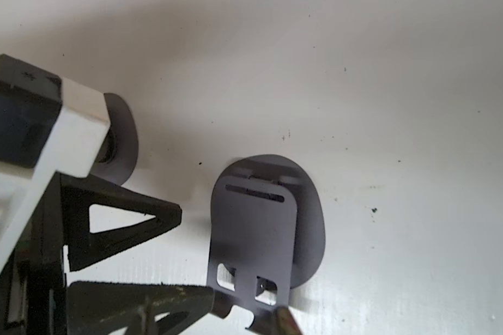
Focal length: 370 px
The width of the grey round-based metal phone stand at column 267, row 213 is 0.07 meters.
The distance between the lens and the grey round-based metal phone stand at column 267, row 213 is 0.23 meters.
